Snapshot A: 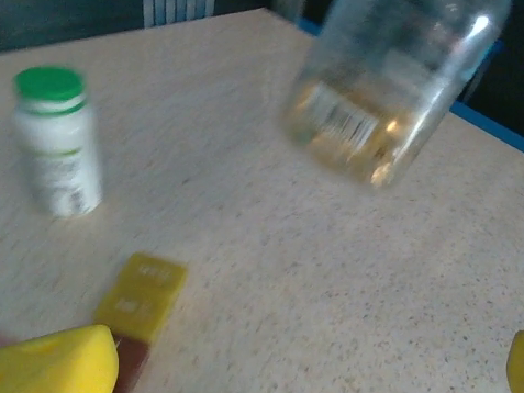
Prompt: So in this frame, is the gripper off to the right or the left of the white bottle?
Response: Right

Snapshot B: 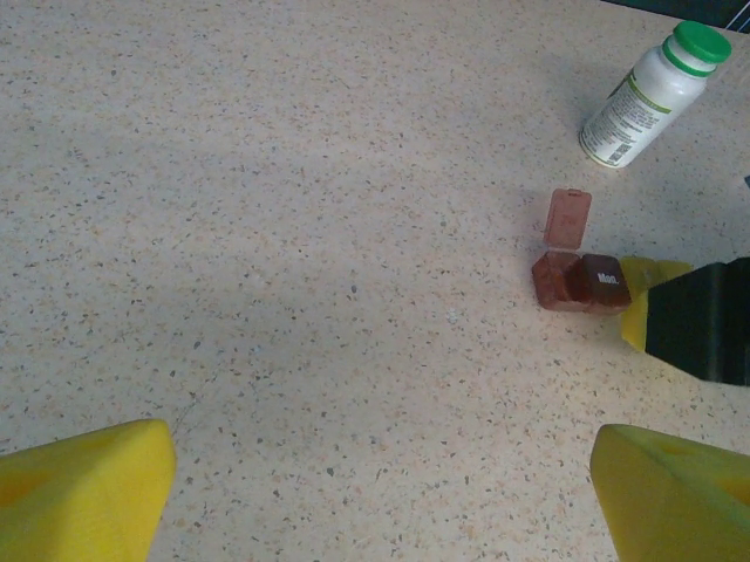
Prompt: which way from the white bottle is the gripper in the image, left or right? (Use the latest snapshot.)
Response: Left

